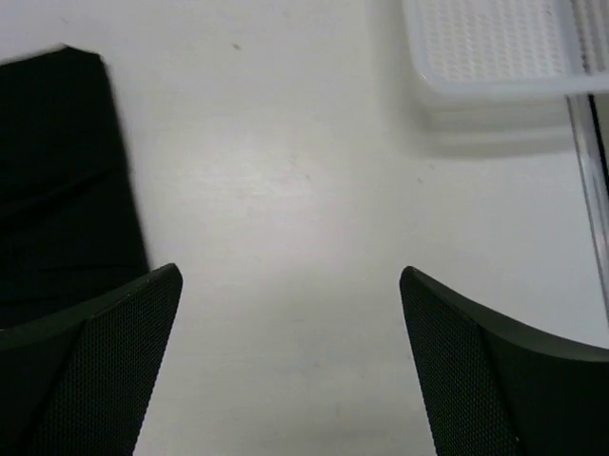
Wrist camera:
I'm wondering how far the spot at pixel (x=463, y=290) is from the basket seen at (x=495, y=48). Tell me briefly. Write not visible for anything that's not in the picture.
0.29m or so.

